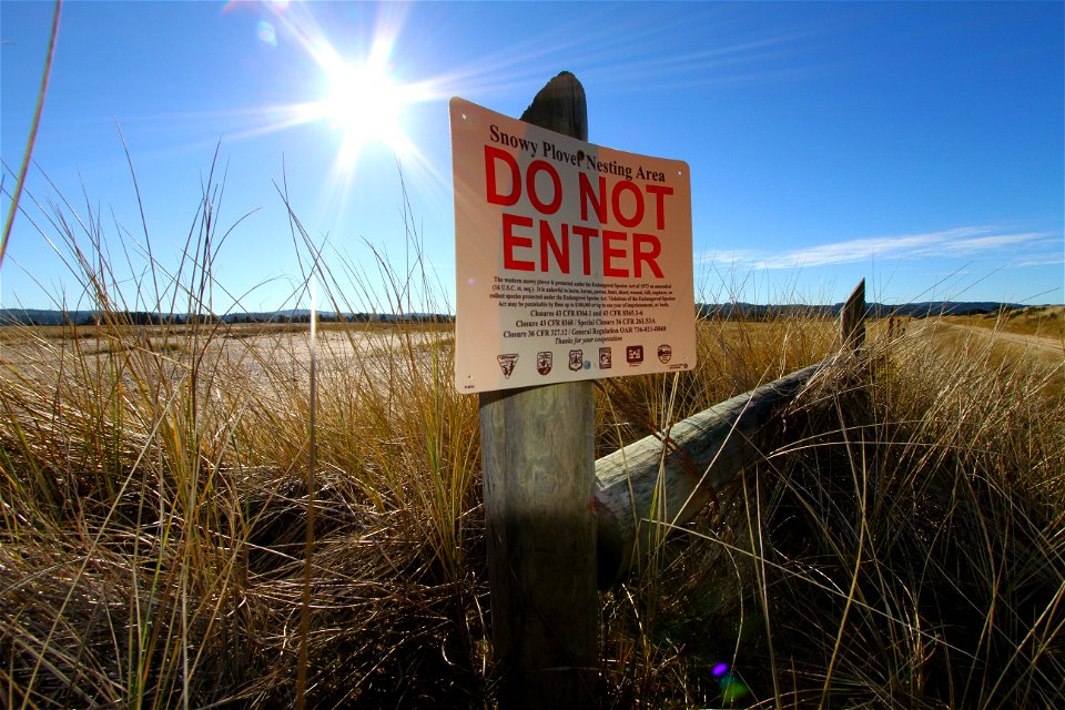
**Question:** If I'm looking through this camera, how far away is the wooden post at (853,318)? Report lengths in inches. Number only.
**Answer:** 130.3

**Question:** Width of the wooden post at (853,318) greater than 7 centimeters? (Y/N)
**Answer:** Y.

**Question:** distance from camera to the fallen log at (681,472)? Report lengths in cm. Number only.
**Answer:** 165.2

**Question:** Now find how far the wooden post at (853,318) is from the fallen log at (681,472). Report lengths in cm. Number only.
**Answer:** 225.6

